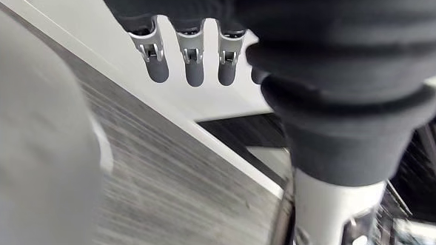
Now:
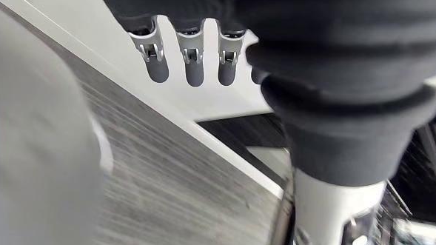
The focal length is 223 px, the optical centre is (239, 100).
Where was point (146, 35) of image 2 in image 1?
on the gripper
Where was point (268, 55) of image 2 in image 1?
on the gripper
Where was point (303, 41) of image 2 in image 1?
on the gripper
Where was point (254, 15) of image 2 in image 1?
on the gripper
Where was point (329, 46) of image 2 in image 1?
on the gripper
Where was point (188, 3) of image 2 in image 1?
on the gripper
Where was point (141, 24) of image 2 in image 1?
on the gripper
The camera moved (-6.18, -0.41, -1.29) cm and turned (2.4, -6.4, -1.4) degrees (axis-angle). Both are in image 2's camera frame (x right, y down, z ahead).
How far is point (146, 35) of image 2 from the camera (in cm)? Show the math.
Same point in image 1: it moves with the camera, so can't triangulate
Estimated depth ≈ 14.7 cm
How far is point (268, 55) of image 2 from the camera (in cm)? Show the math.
Same point in image 1: it moves with the camera, so can't triangulate
Estimated depth ≈ 6.2 cm
